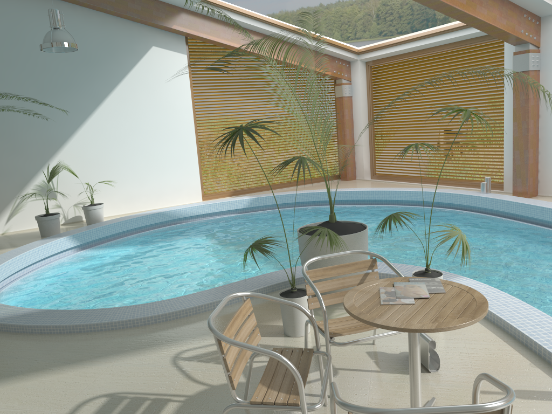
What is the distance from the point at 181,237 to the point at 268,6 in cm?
1168

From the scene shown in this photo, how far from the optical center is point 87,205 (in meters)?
9.30

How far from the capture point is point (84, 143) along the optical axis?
9.55 meters

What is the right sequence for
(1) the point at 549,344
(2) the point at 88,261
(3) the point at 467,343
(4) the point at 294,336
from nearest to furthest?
(1) the point at 549,344 → (3) the point at 467,343 → (4) the point at 294,336 → (2) the point at 88,261

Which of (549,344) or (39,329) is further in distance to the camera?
(39,329)

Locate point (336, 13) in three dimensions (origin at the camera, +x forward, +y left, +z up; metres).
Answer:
(16.88, -2.14, 6.84)

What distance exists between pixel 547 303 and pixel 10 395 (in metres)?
4.62

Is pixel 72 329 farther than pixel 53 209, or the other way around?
pixel 53 209

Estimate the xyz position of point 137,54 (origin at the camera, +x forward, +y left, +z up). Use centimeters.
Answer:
(990, 286, 315)

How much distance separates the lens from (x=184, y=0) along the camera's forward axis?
9523 mm

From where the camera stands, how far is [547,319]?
3.50m

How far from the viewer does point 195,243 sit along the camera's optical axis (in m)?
8.14

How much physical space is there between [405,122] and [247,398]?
996 centimetres

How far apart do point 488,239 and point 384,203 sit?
136 inches

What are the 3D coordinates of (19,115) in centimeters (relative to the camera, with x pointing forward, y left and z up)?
(892, 479, 170)

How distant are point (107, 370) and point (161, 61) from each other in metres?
8.06

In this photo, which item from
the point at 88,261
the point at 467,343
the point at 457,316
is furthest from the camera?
the point at 88,261

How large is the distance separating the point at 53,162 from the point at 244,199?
3898 mm

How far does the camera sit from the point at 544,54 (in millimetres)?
8114

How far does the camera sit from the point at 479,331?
11.8 ft

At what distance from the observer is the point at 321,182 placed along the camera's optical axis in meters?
12.6

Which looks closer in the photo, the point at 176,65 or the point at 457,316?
the point at 457,316

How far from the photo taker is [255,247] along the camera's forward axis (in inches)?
145
